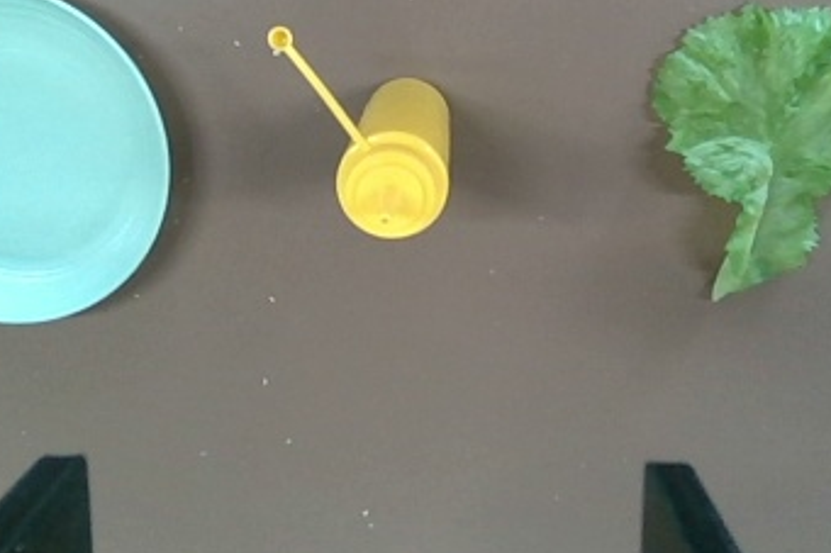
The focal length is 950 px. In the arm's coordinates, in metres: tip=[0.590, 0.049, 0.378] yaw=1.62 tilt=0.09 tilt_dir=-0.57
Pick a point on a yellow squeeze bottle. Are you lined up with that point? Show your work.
Yellow squeeze bottle: pixel (391, 183)
Where the gripper would land: (435, 176)
Error right in the picture ≈ -0.018 m
Error up in the picture ≈ -0.001 m
Picture right, in the arm's axes = (cos(yaw), sin(yaw)) = (cos(1.62), sin(1.62)) = (-0.049, 0.999)
Picture up, in the arm's axes = (-sin(yaw), cos(yaw)) = (-0.999, -0.049)
Move = error right × picture right + error up × picture up = -0.018 × (-0.049, 0.999) + (-0.001) × (-0.999, -0.049) = (0.002, -0.018) m
New position = tip + move = (0.590, 0.049) + (0.002, -0.018) = (0.592, 0.031) m
Distance to move = √(0.002² + (-0.018)²) = 0.018 m
Lined up (within 0.02 m)? 0.018 < 0.02, so yes
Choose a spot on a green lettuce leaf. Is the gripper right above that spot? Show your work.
Green lettuce leaf: pixel (763, 98)
Where the gripper would land: (435, 176)
Error right in the picture ≈ 0.175 m
Error up in the picture ≈ 0.011 m
Picture right, in the arm's axes = (cos(yaw), sin(yaw)) = (cos(1.62), sin(1.62)) = (-0.049, 0.999)
Picture up, in the arm's axes = (-sin(yaw), cos(yaw)) = (-0.999, -0.049)
Move = error right × picture right + error up × picture up = 0.175 × (-0.049, 0.999) + 0.011 × (-0.999, -0.049) = (-0.020, 0.174) m
New position = tip + move = (0.590, 0.049) + (-0.020, 0.174) = (0.570, 0.223) m
Distance to move = √((-0.020)² + 0.174²) = 0.175 m
Lined up (within 0.02 m)? 0.175 ≥ 0.02, so no
